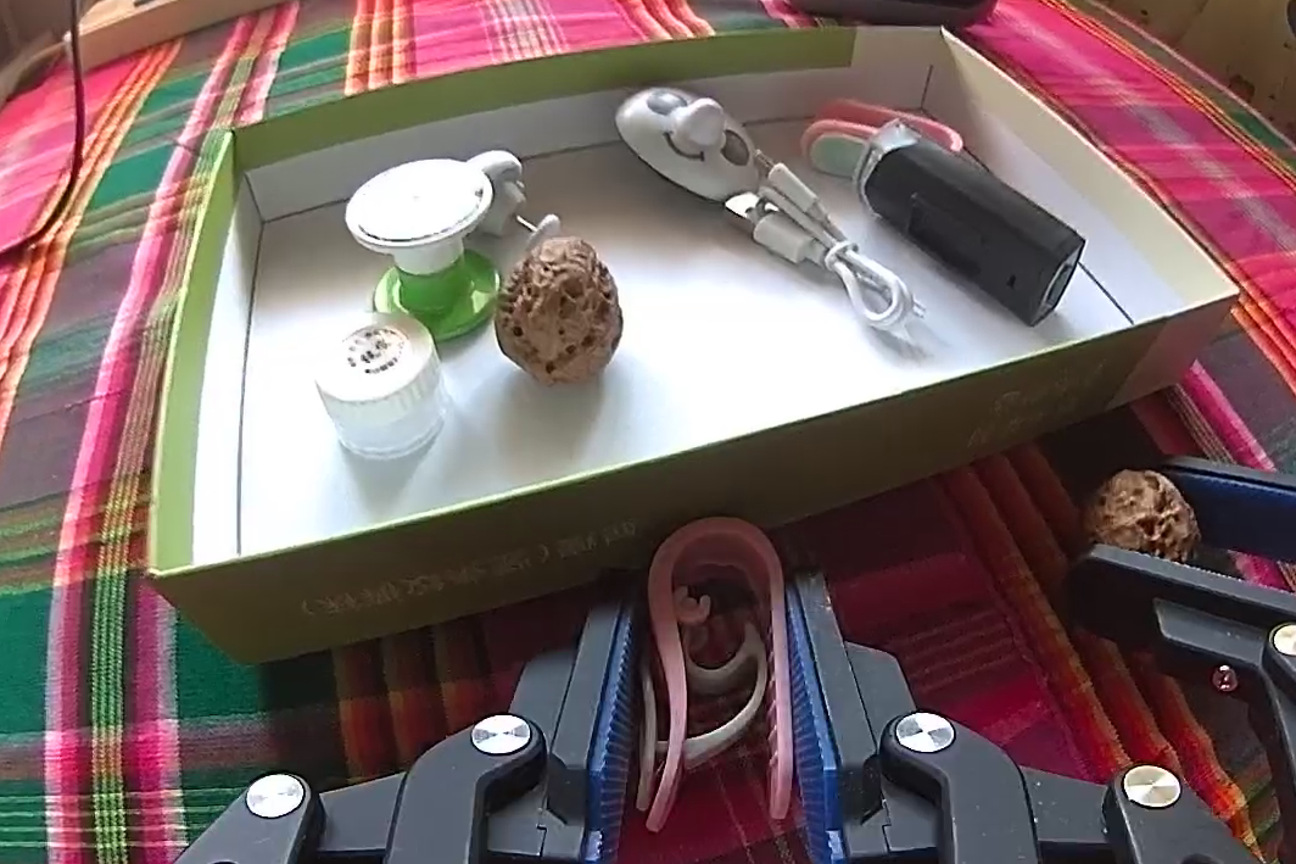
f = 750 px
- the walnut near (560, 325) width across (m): 0.027
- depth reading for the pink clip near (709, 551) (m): 0.120
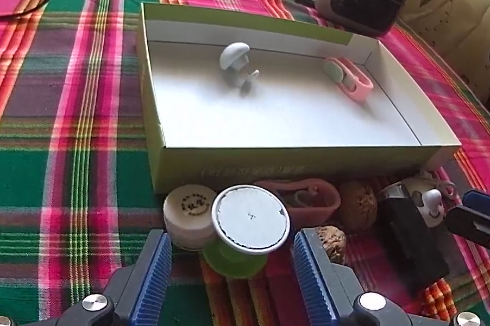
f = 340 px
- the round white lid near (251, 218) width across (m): 0.034
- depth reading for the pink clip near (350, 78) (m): 0.277
